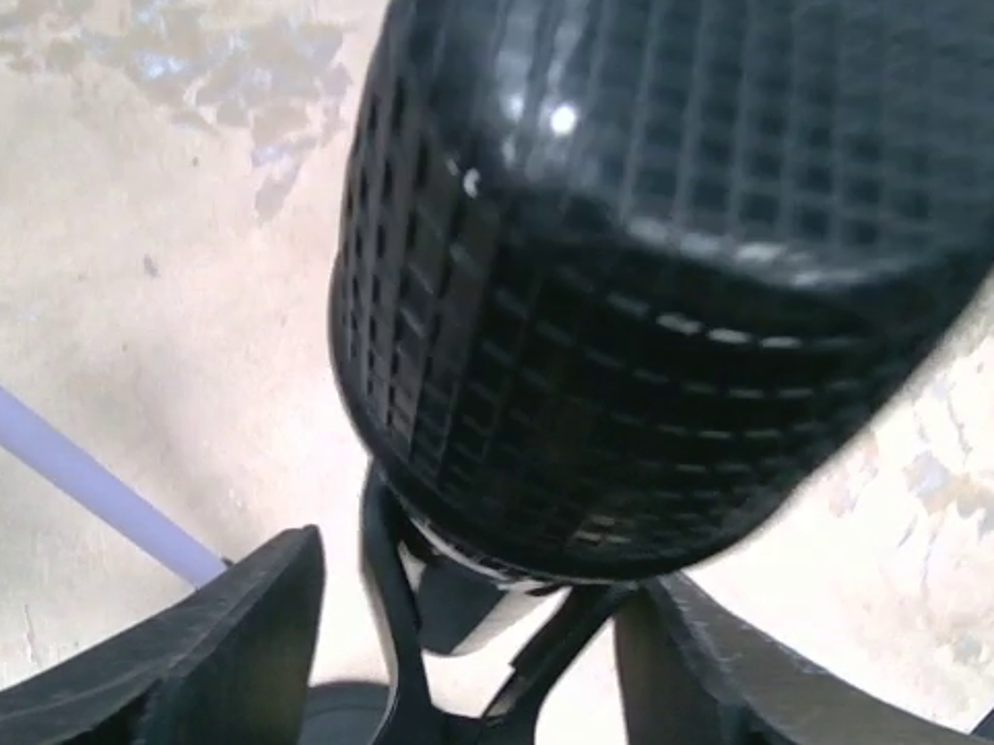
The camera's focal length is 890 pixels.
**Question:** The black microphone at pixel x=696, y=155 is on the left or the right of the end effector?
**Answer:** Right

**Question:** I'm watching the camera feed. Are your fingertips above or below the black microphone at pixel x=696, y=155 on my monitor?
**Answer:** Below

